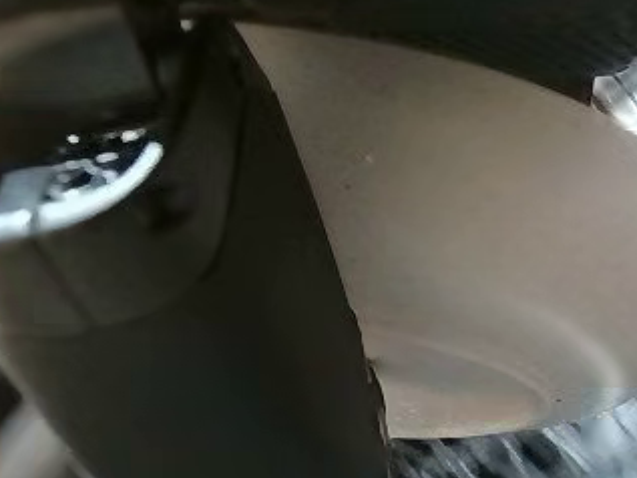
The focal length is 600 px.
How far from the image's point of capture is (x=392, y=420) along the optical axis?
0.384ft

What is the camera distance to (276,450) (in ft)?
0.226

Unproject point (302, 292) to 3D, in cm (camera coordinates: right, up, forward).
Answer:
(-0.2, -0.6, 6.6)

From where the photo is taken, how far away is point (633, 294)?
9.4 centimetres

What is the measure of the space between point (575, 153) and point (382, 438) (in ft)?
0.158

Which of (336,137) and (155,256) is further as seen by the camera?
(336,137)

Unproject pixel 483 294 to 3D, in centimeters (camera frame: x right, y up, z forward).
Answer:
(2.5, -0.8, 8.9)

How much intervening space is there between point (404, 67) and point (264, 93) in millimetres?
18

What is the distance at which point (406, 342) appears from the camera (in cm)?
9.6

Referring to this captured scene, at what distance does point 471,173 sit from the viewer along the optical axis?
85 millimetres

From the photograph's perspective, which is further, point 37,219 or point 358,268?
point 358,268

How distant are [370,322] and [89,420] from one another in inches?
1.65

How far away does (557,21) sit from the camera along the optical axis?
0.205 ft

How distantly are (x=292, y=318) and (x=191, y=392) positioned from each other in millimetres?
13

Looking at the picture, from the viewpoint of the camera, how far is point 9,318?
0.059 m

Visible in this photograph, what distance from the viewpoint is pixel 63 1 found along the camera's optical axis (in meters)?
0.053

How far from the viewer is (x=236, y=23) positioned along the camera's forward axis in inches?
2.77

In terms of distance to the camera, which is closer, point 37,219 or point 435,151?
point 37,219

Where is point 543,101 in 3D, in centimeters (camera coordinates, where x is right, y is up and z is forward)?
(2.9, 1.8, 7.8)

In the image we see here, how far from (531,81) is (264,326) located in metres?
0.046
